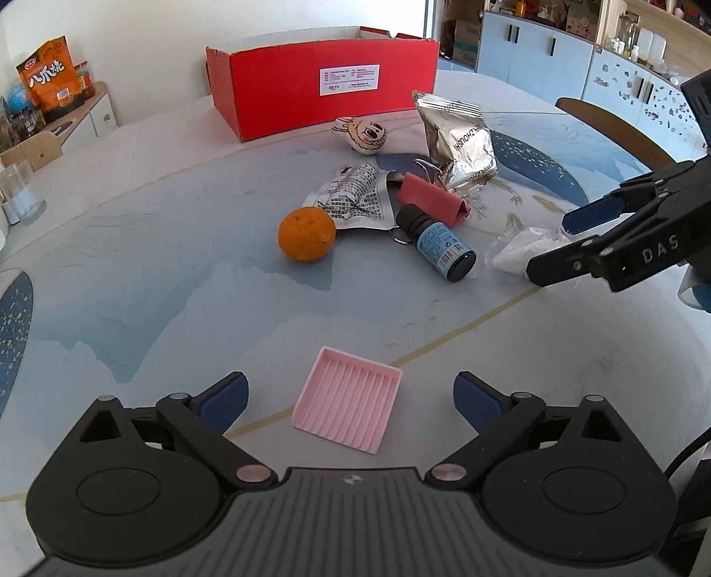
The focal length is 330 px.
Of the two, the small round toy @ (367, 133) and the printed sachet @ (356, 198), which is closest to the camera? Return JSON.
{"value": "printed sachet"}

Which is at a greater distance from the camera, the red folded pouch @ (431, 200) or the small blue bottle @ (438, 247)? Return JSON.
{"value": "red folded pouch"}

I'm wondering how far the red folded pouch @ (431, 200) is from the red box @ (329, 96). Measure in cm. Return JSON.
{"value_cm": 21.8}

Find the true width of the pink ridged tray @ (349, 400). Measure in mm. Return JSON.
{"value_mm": 43}

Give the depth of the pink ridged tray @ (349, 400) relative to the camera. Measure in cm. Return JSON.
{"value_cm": 15.4}

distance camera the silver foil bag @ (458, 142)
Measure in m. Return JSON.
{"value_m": 0.252}

